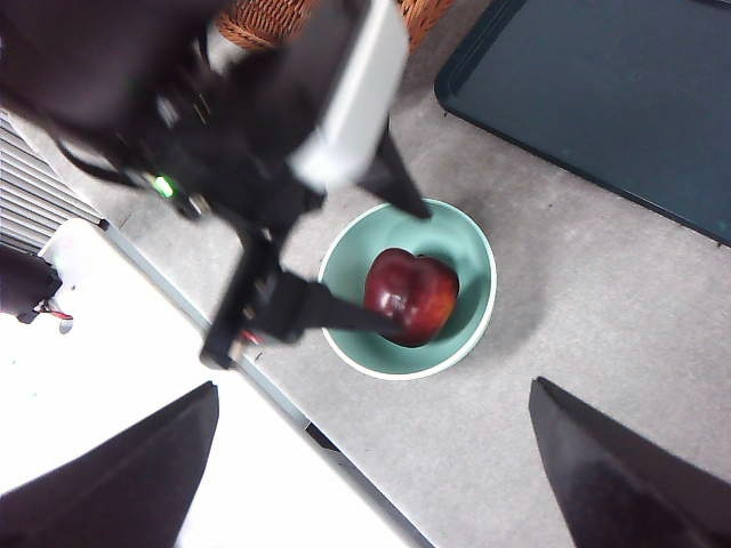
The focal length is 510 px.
Query: Please tell me the depth of pixel (89,27) as seen from the camera.
Result: 13.3 cm.
Query: Pixel (488,180): how much farther than pixel (687,376)?
Result: 8.4 cm.
Query: how far away is pixel (383,364) from the camera in this shot
Result: 32.4 cm.
Query: How far away does pixel (259,312) sit from the point where this was shot?
Result: 22.6 cm.
Query: How far from the camera would you say pixel (194,353) is?
Result: 42.8 cm.
Query: If you measured straight from pixel (89,27) to pixel (687,376) with a ruler, what would you get?
Result: 32.8 cm.
